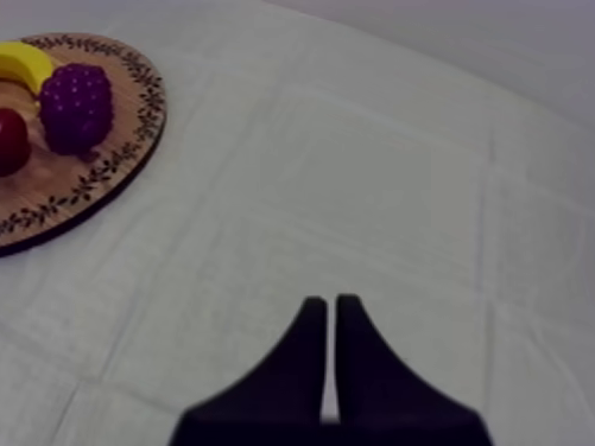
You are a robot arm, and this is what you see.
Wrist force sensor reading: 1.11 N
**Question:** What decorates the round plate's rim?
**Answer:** A dark, leafy-looking pattern runs around the rim.

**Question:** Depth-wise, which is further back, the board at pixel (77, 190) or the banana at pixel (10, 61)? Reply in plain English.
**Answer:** The banana is deeper.

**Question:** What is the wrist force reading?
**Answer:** The wrist force sensor reads 1.11 N.

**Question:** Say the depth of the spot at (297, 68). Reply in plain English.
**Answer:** Looks like 495 millimetres.

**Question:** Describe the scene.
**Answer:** A round brown plate or board holding what look like a bunch of purple grapes, a red fruit and something yellow sits at the upper left, partly out of view. It rests on a pale cloth-covered surface that is otherwise mostly empty. Two dark gripper fingers reach in from the bottom edge.

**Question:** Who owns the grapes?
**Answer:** I can't tell from the photo who owns them.

